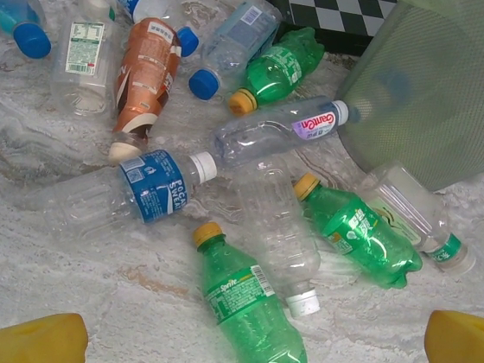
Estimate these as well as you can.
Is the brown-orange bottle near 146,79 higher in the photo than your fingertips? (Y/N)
Y.

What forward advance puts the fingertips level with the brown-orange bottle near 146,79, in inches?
About 11.9 in.

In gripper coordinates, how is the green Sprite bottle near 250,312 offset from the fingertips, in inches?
0.1 in to the left, 5.5 in down, 6.1 in forward.

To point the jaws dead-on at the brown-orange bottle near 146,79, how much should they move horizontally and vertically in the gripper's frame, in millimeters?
112 mm to the left, 38 mm up.

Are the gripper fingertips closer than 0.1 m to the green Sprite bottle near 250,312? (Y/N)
N.

